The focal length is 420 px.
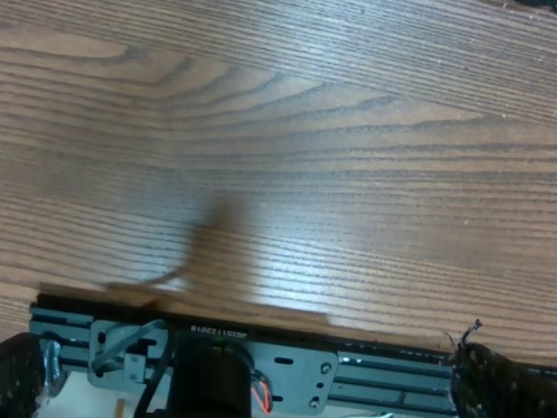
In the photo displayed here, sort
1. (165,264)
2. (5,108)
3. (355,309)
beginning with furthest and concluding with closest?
(355,309), (165,264), (5,108)

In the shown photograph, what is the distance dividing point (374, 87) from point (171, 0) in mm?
147

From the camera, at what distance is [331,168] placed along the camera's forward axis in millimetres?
316

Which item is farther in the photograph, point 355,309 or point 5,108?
point 355,309

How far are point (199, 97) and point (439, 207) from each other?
199 mm

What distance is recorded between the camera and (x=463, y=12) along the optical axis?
11.11 inches

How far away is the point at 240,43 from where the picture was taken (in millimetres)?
280

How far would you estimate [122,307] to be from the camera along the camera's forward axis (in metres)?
0.343

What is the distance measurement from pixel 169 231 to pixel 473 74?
9.67 inches

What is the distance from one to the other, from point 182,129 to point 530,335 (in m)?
0.347

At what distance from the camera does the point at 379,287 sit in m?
0.356

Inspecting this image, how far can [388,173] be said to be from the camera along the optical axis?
1.050 feet

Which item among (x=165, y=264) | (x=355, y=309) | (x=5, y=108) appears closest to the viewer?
(x=5, y=108)

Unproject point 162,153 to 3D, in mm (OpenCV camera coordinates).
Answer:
(-85, -41, 302)

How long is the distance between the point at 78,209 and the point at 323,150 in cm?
19.0

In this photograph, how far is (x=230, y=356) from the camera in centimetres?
32.2

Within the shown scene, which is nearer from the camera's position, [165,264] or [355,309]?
[165,264]

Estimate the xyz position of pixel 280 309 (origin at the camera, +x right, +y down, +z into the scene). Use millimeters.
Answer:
(1, 85, 359)

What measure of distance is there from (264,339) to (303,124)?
171mm

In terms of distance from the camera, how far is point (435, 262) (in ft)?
1.152

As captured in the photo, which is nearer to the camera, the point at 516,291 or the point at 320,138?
the point at 320,138

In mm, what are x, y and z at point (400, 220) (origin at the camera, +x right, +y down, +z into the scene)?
(94, 9, 335)

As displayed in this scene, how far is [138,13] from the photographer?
26.8 cm
